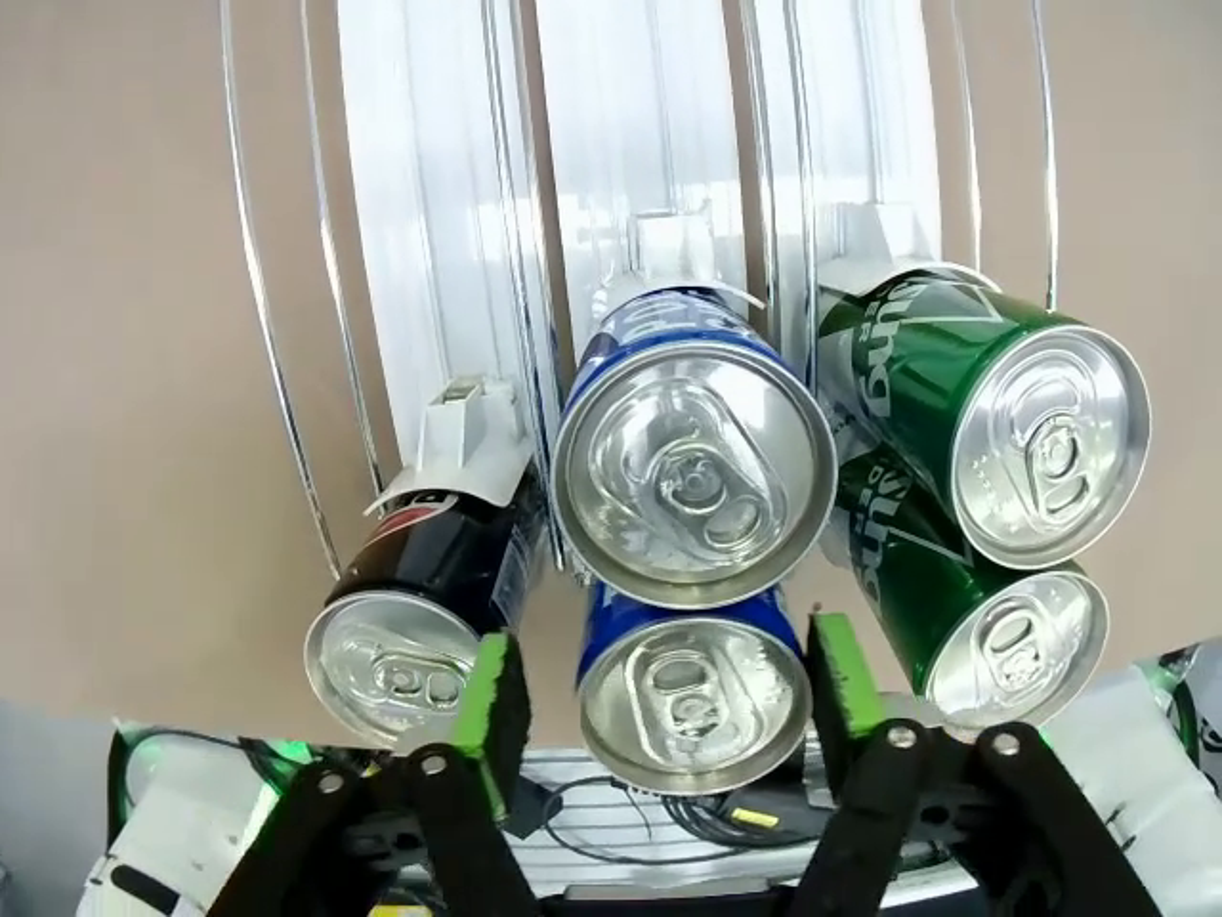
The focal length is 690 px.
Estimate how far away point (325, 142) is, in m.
0.223
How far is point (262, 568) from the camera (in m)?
0.299
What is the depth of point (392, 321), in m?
0.246
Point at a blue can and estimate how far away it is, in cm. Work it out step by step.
Position in the image: (692, 713)
Edges: (577, 691), (808, 694)
Span in the image = √((808 − 577)² + (694 − 691)²) = 231 px
Real span ≈ 5.0 cm
Distance from the camera = focal length × real span ÷ span in the image = 690 × 5.0 ÷ 231 = 14.9 cm
